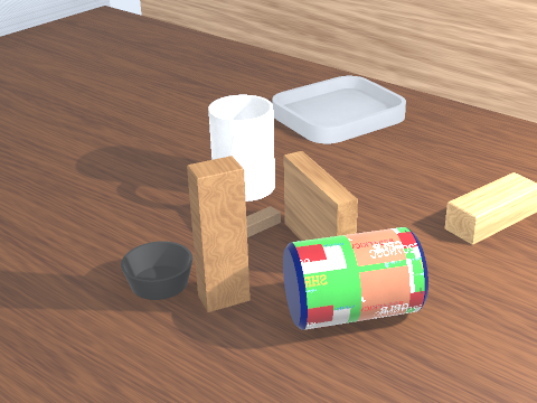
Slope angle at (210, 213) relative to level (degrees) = 90
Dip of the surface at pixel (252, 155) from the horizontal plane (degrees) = 90
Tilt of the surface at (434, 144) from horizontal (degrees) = 0
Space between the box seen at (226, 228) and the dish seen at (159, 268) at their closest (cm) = 1
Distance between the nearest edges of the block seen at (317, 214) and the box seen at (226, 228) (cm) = 8
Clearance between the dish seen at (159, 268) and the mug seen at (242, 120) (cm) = 10
